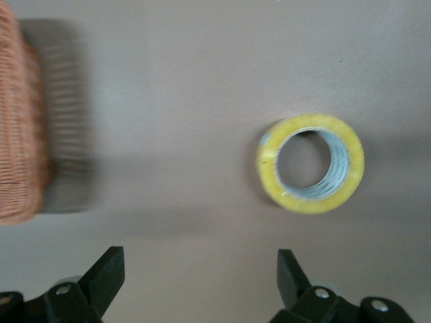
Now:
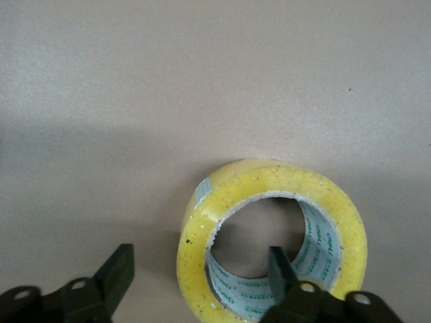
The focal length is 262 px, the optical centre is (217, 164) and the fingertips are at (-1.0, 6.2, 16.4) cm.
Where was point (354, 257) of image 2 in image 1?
[356, 155]
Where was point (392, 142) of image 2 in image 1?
[376, 86]
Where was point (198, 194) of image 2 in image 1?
[263, 141]
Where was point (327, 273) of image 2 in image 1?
[344, 168]
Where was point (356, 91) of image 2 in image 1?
[345, 61]
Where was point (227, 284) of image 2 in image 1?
[289, 189]
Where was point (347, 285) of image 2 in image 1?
[355, 172]
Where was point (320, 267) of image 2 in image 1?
[340, 167]
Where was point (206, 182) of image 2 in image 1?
[265, 135]
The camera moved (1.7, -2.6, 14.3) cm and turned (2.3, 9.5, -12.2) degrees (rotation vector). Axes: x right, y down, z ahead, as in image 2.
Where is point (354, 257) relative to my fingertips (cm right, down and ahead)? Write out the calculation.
Same point in image 1: (356, 155)
Lens distortion: small
With the camera's turn undone = (356, 155) rotated by (-2.3, -9.5, 12.2) degrees = (303, 189)
Parallax in y = 189 - 257 = -68 px
Pixels from centre = 189 - 164 = 25 px
Depth = (focal length × move down - pixels from centre × move ahead) / parallax = (262 × (-2.6) - 25 × 14.3) / (-68) = (-681.2 - 357.5) / (-68) = -1038.7 / (-68) = 15.3 cm
Right of the camera = (x - centre x) × depth / focal length = (354 - 217) × 15.3 / 262 = 8.0 cm
Down from the camera = (y - centre y) × depth / focal length = (257 - 164) × 15.3 / 262 = 5.4 cm
From the fingertips = (right, down, depth) - fingertips = (8.0, 5.4, 15.3) - (-1.0, 6.2, 16.4) = (9.0, -0.8, -1.1) cm
Between the fingers? no
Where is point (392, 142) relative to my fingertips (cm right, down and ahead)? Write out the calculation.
Same point in image 1: (376, 86)
Lens distortion: small
With the camera's turn undone = (376, 86) rotated by (-2.3, -9.5, 12.2) degrees = (331, 131)
Parallax in x = 331 - 392 = -61 px
Pixels from centre = 331 - 217 = 114 px
Depth = (focal length × move right - pixels from centre × move ahead) / parallax = (262 × 1.7 - 114 × 14.3) / (-61) = (445.4 - 1630.2) / (-61) = -1184.8 / (-61) = 19.4 cm
Right of the camera = (x - centre x) × depth / focal length = (392 - 217) × 19.4 / 262 = 13.0 cm
Down from the camera = (y - centre y) × depth / focal length = (142 - 164) × 19.4 / 262 = -1.6 cm
From the fingertips = (right, down, depth) - fingertips = (13.0, -1.6, 19.4) - (-1.0, 6.2, 16.4) = (14.0, -7.8, 3.0) cm
Between the fingers? no
